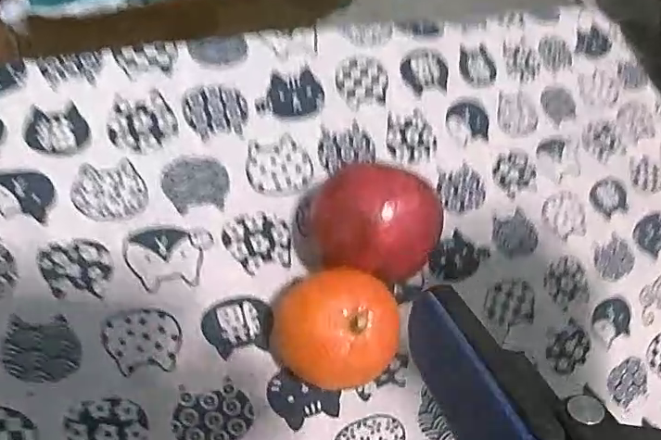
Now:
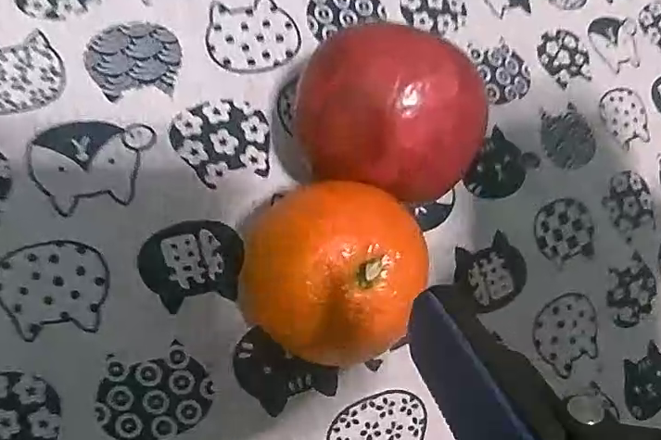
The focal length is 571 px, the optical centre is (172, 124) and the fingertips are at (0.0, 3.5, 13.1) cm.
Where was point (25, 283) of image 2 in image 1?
[123, 337]
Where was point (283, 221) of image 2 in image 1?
[301, 294]
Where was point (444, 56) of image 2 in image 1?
[412, 183]
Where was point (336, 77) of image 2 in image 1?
[337, 199]
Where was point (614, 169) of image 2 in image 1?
[553, 257]
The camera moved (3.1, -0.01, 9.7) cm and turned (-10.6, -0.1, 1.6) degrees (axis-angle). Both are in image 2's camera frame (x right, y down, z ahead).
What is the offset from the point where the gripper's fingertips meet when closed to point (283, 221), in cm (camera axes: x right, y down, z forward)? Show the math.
Match in image 1: (301, 294)
Lens distortion: too large to triangulate
Depth ~ 17.3 cm
Right of the camera = (x - centre x) * depth / focal length = (283 - 172) * 17.3 / 571 = 3.4 cm
Down from the camera = (y - centre y) * depth / focal length = (221 - 124) * 17.3 / 571 = 2.9 cm
From the fingertips = (right, down, depth) - fingertips = (3.4, 2.9, 17.3) - (0.0, 3.5, 13.1) = (3.4, -0.6, 4.2) cm
Between the fingers? no
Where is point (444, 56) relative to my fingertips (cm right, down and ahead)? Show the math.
Match in image 1: (412, 183)
Lens distortion: noticeable, but triangulation still works here
With the camera's turn undone = (412, 183) rotated by (10.6, 0.1, -1.6) degrees = (413, 70)
Parallax in x = 413 - 444 = -31 px
Pixels from centre = 413 - 172 = 241 px
Depth = (focal length * move right - pixels from centre * move ahead) / parallax = (571 * 3.1 - 241 * 9.7) / (-31) = (1770.1 - 2337.7) / (-31) = -567.6 / (-31) = 18.3 cm
Right of the camera ~ 9.5 cm
Down from the camera ~ -2.4 cm
From the fingertips = (right, down, depth) - fingertips = (9.5, -2.4, 18.3) - (0.0, 3.5, 13.1) = (9.5, -5.9, 5.2) cm
Between the fingers? no
